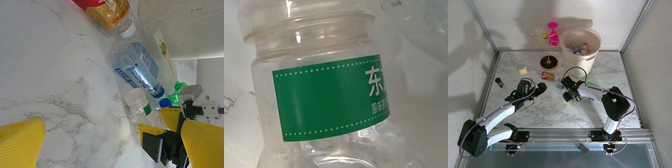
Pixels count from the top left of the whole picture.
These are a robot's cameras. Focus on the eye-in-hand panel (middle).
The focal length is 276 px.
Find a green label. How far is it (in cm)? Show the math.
Position in the image: (328, 106)
Edge pixels: (326, 62), (338, 135)
Apparent size = √((338 - 326)² + (135 - 62)²) = 74 px
Real size ≈ 1.9 cm
Depth = focal length × real size / apparent size = 276 × 1.9 / 74 = 7.1 cm
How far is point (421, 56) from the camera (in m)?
0.116
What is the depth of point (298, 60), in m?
0.071
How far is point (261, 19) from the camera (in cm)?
7.2
